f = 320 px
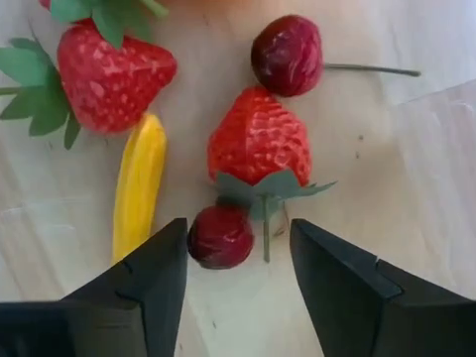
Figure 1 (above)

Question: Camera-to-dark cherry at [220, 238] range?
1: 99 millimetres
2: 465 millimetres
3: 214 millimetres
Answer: 1

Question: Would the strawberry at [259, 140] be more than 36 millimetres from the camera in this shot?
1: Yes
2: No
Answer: 1

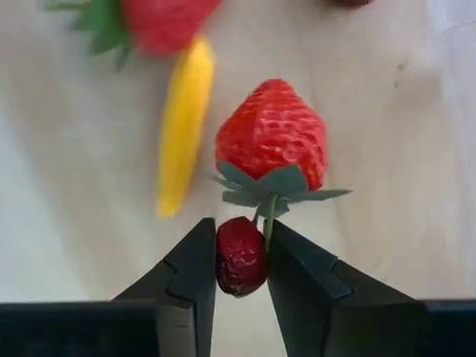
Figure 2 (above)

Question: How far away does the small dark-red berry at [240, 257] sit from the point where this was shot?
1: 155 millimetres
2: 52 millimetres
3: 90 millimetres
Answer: 3

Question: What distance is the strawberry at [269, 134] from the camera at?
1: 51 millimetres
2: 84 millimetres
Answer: 2

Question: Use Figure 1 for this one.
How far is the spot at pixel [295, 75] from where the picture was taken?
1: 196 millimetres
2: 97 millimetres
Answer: 2

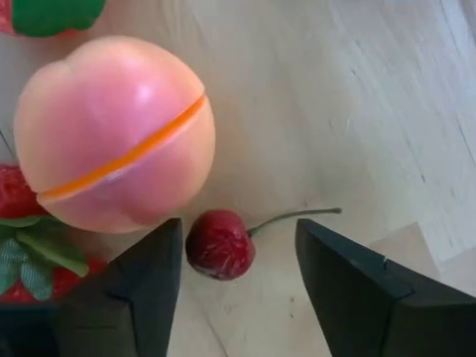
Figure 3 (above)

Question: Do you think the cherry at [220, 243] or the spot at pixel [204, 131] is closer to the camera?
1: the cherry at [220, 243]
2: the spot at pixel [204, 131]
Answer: 2

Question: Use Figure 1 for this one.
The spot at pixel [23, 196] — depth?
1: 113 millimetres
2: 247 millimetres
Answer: 1

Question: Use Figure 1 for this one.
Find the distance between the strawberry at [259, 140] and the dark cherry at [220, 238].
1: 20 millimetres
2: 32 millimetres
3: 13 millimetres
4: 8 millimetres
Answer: 2

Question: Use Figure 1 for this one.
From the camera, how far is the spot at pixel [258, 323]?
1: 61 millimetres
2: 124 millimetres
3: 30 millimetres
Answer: 2

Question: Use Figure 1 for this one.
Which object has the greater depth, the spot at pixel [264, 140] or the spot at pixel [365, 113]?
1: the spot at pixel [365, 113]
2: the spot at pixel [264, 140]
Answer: 1

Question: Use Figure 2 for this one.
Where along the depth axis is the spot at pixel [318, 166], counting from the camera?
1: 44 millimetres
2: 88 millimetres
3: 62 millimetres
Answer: 2

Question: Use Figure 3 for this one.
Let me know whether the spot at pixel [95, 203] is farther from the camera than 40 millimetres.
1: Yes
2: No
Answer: 1

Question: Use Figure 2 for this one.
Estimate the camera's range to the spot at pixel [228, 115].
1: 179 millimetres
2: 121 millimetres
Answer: 2

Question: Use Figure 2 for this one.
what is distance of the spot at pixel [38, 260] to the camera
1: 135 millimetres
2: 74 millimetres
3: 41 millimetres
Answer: 1

